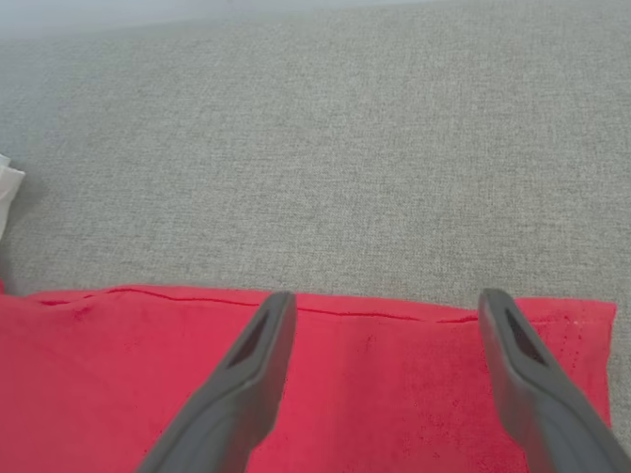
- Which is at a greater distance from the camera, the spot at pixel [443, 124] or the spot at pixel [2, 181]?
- That's the spot at pixel [2, 181].
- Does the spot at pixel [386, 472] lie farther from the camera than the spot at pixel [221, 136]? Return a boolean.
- False
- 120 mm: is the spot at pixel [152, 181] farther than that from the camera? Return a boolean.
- True
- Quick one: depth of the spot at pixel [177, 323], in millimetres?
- It's about 204 mm away.
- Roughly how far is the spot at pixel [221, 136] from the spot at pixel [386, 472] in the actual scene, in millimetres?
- Estimated: 193 mm.
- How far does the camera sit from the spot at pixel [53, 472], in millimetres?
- It's roughly 185 mm from the lens.
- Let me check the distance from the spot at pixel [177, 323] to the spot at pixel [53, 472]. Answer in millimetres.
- Around 71 mm, point to point.
